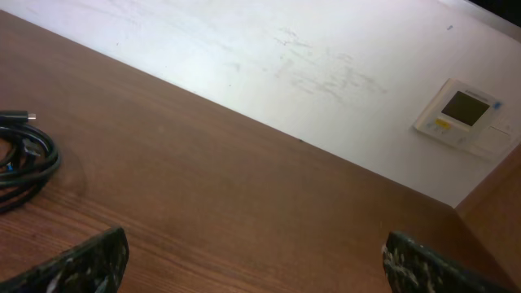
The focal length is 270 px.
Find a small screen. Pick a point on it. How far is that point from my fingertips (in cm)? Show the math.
Where the fingertips would meet: at (257, 242), depth ≈ 9.5 cm
Small screen: at (464, 114), depth ≈ 57.0 cm
Ahead = object depth − fingertip depth = 57.0 − 9.5 = 47.5 cm
Right of the fingertips ≈ 45.0 cm
Down from the fingertips ≈ -10.3 cm
Straight-line distance = √(ahead² + right² + down²) = √(47.5² + 45.0² + (-10.3)²) = 66.2 cm
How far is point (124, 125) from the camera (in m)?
0.409
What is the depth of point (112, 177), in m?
0.317
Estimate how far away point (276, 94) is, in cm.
60.1
